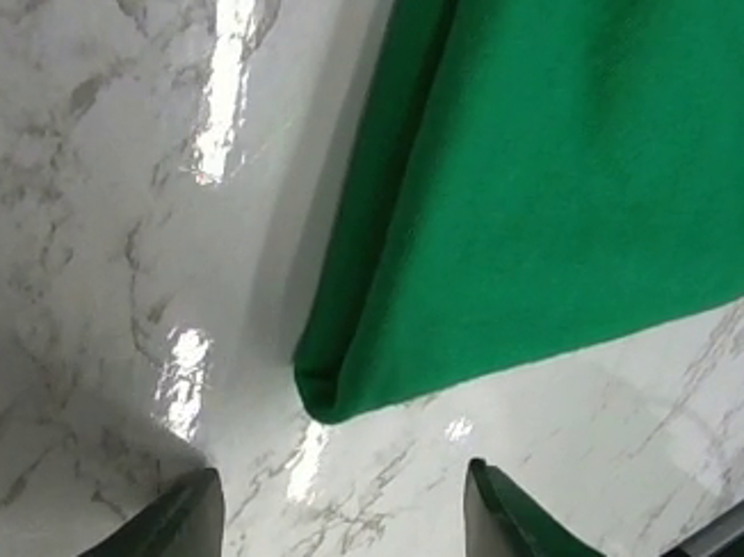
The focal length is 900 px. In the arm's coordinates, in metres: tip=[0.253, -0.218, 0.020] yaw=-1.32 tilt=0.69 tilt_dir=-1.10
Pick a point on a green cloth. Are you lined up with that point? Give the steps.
Green cloth: pixel (685, 55)
Going straight down, the gripper lands at: (283, 439)
Gap right in the picture ≈ 0.076 m
Gap up in the picture ≈ 0.054 m
Picture right, in the arm's axes = (cos(yaw), sin(yaw)) = (cos(-1.32), sin(-1.32)) = (0.248, -0.969)
Picture up, in the arm's axes = (-sin(yaw), cos(yaw)) = (0.969, 0.248)
Move = gap right × picture right + gap up × picture up = 0.076 × (0.248, -0.969) + 0.054 × (0.969, 0.248) = (0.071, -0.060) m
New position = tip + move = (0.253, -0.218) + (0.071, -0.060) = (0.324, -0.278) m
Length of the move = √(0.071² + (-0.060)²) = 0.093 m
Lined up (within 0.02 m)? 0.093 ≥ 0.02, so no
